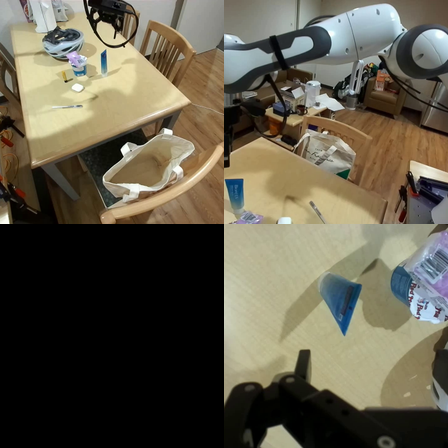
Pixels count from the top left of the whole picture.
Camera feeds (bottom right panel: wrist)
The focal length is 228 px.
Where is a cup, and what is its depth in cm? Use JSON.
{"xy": [400, 283], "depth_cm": 33.9}
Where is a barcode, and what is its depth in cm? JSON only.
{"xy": [435, 264], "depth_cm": 26.9}
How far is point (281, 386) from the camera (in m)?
0.110
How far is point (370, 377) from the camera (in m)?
0.447
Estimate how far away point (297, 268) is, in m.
0.339
